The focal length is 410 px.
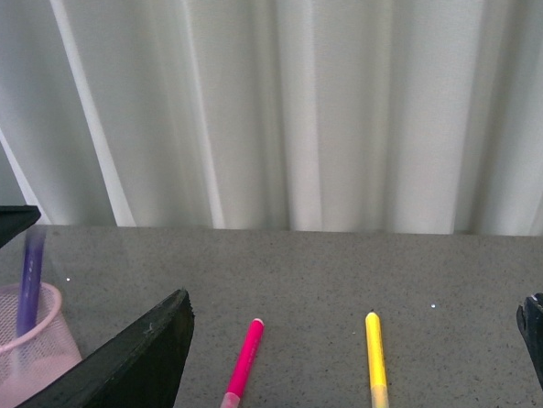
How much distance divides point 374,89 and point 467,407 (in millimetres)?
388

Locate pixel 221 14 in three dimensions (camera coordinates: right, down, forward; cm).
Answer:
(-5.9, -22.7, 50.4)

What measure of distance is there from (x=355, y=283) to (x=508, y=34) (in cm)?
36.8

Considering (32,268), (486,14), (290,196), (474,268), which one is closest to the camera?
(32,268)

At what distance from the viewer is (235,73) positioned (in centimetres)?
54.3

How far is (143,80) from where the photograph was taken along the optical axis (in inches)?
22.89

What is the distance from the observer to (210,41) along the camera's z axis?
51.3cm

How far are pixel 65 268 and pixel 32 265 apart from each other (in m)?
0.228

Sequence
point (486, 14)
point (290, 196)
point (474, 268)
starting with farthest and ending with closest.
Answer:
point (290, 196)
point (474, 268)
point (486, 14)

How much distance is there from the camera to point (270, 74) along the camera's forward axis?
555 millimetres

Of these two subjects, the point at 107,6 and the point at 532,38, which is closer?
the point at 532,38

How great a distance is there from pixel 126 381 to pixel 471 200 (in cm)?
62.6

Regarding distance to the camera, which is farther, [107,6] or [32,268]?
[107,6]

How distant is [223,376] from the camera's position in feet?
1.310

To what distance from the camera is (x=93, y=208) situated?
71.7 centimetres

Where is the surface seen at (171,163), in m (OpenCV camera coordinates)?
(-0.150, -0.061, 0.647)

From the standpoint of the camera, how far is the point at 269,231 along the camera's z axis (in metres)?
0.638

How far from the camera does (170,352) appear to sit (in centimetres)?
9.0

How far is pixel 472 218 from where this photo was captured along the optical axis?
2.028 feet

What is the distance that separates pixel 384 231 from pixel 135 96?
0.415 metres

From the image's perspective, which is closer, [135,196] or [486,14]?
[486,14]

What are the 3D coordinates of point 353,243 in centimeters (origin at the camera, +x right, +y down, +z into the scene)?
(12.1, 5.8, 58.5)

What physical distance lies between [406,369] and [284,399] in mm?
121
